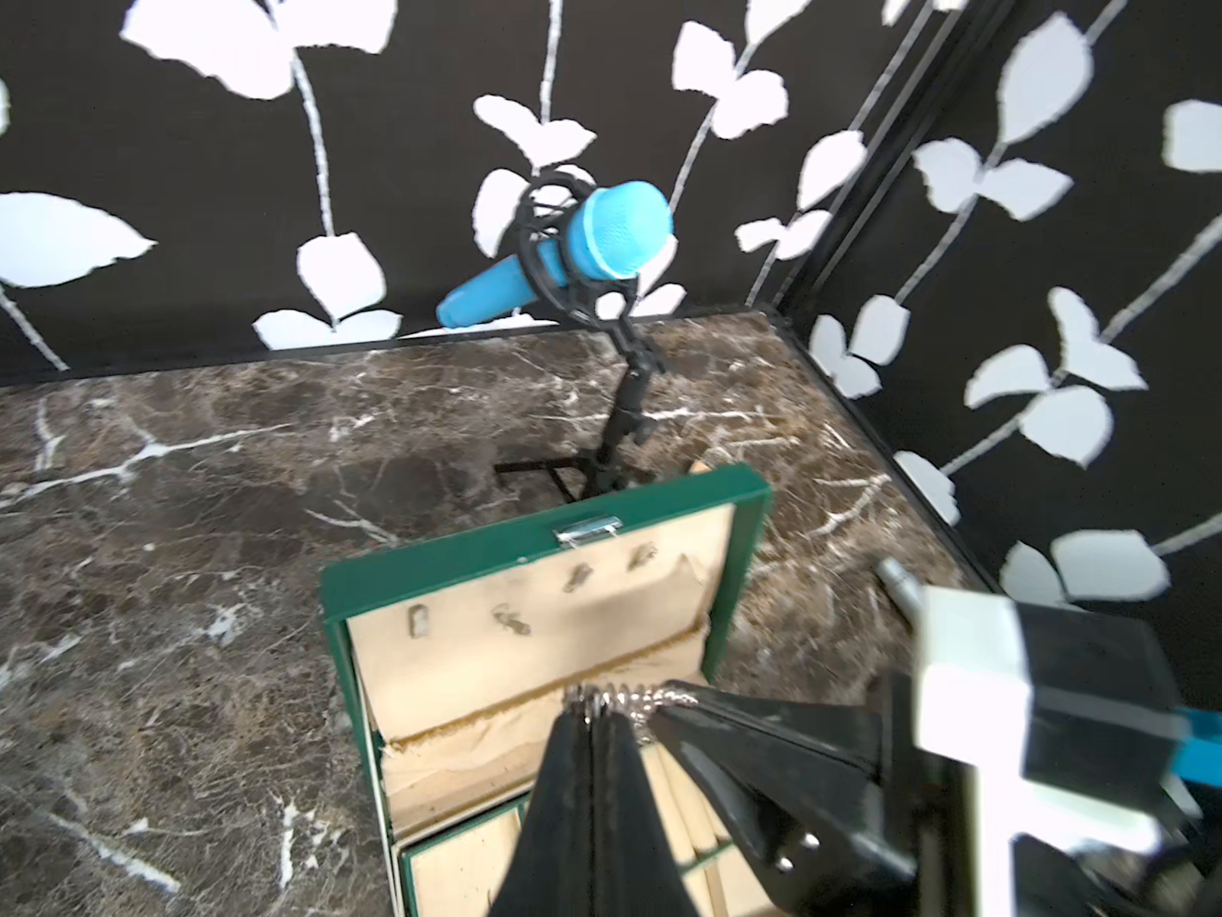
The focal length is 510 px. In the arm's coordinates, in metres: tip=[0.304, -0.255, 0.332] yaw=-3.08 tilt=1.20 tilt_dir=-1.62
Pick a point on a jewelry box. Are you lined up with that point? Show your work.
Jewelry box: pixel (427, 571)
Spot straight below the gripper: (469, 858)
Error right in the picture ≈ -0.043 m
Error up in the picture ≈ 0.080 m
Picture right, in the arm's axes = (cos(yaw), sin(yaw)) = (cos(-3.08), sin(-3.08)) = (-0.998, -0.062)
Picture up, in the arm's axes = (-sin(yaw), cos(yaw)) = (0.062, -0.998)
Move = error right × picture right + error up × picture up = -0.043 × (-0.998, -0.062) + 0.080 × (0.062, -0.998) = (0.048, -0.077) m
New position = tip + move = (0.304, -0.255) + (0.048, -0.077) = (0.352, -0.332) m
Length of the move = √(0.048² + (-0.077)²) = 0.091 m
Lined up (within 0.02 m)? 0.091 ≥ 0.02, so no
